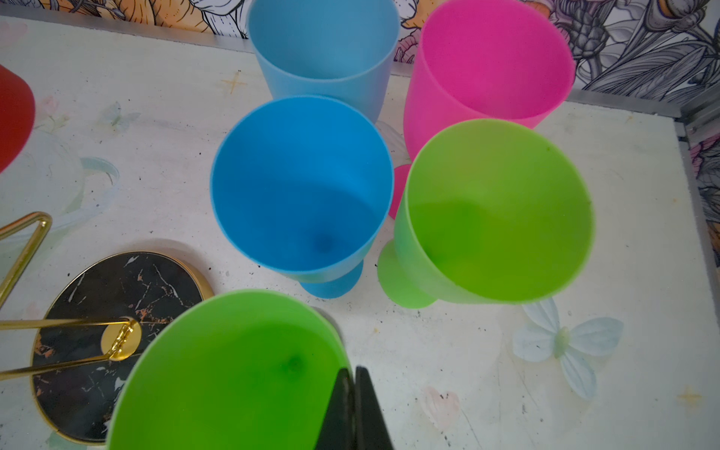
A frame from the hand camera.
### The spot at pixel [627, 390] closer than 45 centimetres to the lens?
Yes

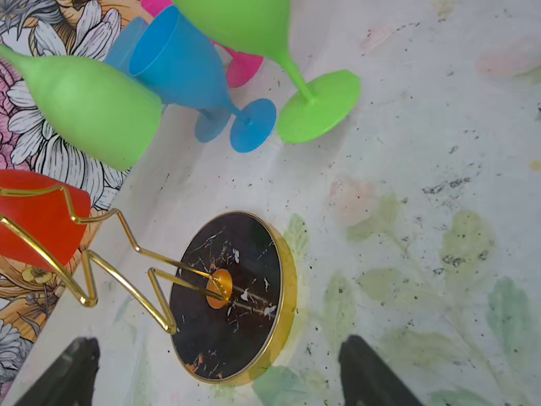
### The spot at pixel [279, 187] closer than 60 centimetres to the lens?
Yes

